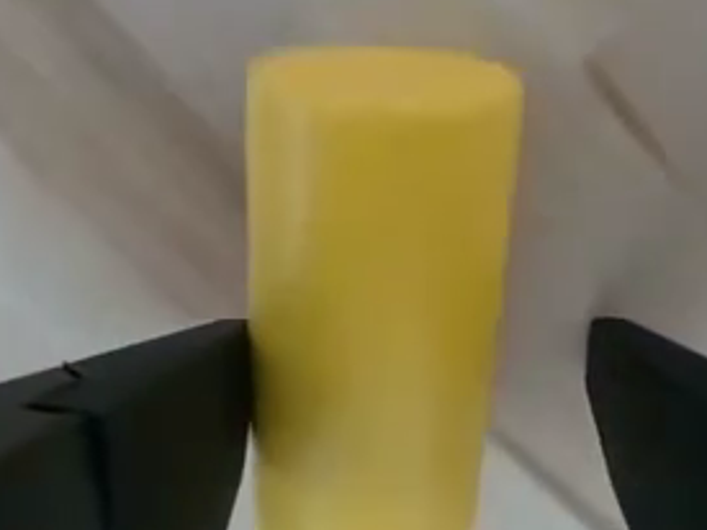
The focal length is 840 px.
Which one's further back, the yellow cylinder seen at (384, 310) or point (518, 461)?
Point (518, 461) sits farther back.
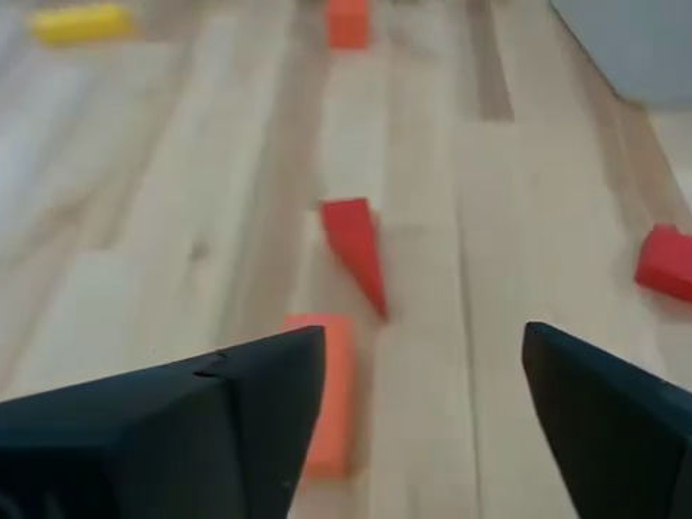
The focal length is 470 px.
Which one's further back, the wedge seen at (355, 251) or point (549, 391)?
The wedge seen at (355, 251) sits farther back.
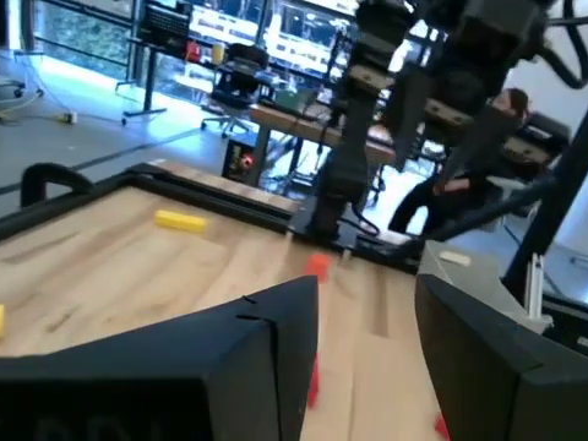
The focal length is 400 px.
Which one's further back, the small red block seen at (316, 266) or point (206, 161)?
Point (206, 161) sits farther back.
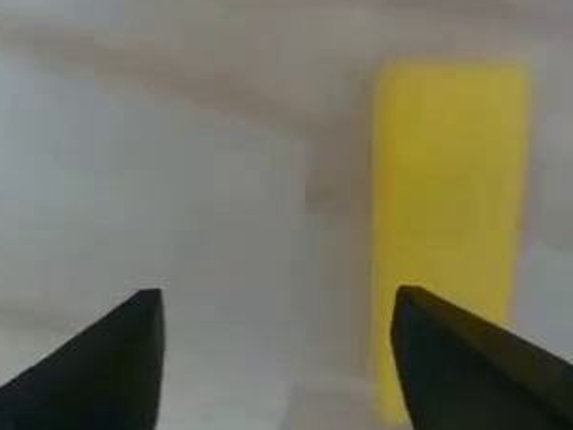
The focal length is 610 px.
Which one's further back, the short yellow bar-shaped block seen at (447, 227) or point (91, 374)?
The short yellow bar-shaped block seen at (447, 227) sits farther back.
